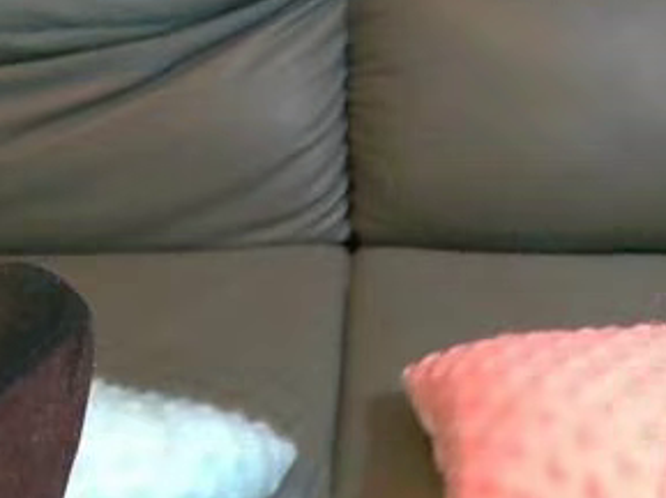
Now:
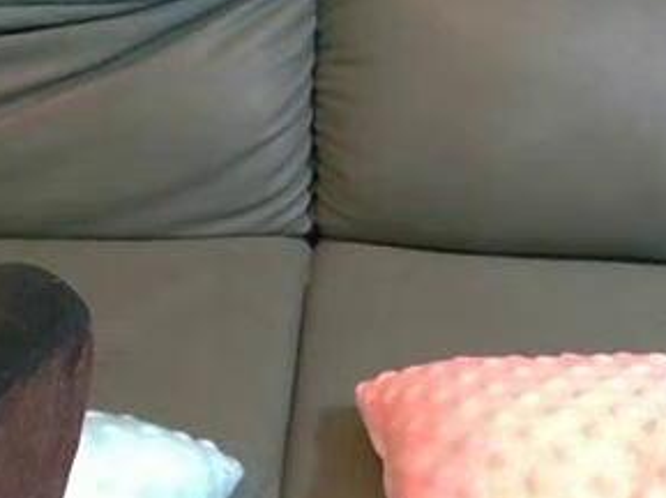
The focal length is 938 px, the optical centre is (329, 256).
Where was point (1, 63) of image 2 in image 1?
[48, 84]
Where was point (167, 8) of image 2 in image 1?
[204, 26]
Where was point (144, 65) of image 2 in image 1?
[183, 82]
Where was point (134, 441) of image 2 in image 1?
[193, 418]
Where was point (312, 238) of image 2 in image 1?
[350, 244]
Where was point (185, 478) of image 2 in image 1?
[244, 450]
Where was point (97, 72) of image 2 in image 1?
[140, 90]
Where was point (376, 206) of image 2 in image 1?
[412, 211]
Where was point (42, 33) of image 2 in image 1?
[87, 54]
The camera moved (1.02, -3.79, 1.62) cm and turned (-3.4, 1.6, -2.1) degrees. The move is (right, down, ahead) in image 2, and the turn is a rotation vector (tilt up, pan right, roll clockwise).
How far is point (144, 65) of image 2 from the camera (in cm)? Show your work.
Match in image 1: (183, 82)
Lens distortion: small
Corrected for the turn = (183, 82) rotated by (3.4, -1.6, 2.1) degrees = (162, 17)
Disparity in y = 17 − 65 = -48 px
Pixels from centre = 17 − 256 = -239 px
Depth = (focal length × move down − pixels from centre × move ahead) / disparity = (938 × (-3.79) − (-239) × 1.62) / (-48) = (-3555.02 − (-387.18)) / (-48) = -3167.84 / (-48) = 66.0 cm
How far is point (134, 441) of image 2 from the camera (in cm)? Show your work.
Match in image 1: (193, 418)
Lens distortion: small
Corrected for the turn = (193, 418) rotated by (3.4, -1.6, 2.1) degrees = (163, 356)
Disparity in y = 356 − 441 = -85 px
Pixels from centre = 356 − 256 = 100 px
Depth = (focal length × move down − pixels from centre × move ahead) / disparity = (938 × (-3.79) − 100 × 1.62) / (-85) = (-3555.02 − 162) / (-85) = -3717.02 / (-85) = 43.7 cm
